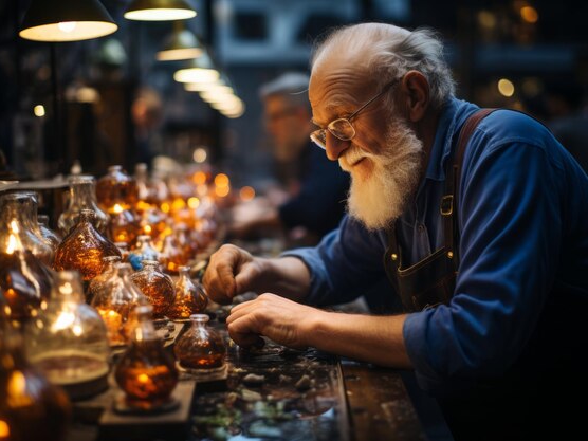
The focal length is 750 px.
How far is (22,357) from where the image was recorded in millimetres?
1520

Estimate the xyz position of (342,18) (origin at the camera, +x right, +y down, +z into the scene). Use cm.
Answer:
(142, -595, 2194)

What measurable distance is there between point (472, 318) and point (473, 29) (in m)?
9.35

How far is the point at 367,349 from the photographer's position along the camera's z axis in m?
2.25

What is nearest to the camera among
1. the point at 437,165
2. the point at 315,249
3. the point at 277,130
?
the point at 437,165

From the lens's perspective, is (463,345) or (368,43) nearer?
(463,345)

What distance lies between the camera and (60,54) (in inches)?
323

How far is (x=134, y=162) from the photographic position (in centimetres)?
641

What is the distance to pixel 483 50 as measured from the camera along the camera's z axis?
22086mm

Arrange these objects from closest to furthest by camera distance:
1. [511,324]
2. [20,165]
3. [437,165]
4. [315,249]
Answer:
[511,324] < [437,165] < [315,249] < [20,165]

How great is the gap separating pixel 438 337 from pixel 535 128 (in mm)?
783

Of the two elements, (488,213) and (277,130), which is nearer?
(488,213)

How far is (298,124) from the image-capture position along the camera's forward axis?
6.96 metres

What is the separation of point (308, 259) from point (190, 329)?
4.19 ft

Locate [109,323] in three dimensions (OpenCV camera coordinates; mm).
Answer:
(-531, 295, 2142)

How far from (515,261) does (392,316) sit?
1.31 feet

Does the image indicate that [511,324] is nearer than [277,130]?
Yes

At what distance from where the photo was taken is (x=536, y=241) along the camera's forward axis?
2.16 metres

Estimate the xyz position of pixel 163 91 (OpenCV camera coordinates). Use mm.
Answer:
(-3193, -3154, 18214)

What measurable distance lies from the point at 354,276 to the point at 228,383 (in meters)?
1.32

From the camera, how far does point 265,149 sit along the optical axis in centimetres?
2230

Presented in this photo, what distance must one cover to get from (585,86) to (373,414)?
10.0m

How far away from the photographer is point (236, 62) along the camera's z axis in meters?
22.9
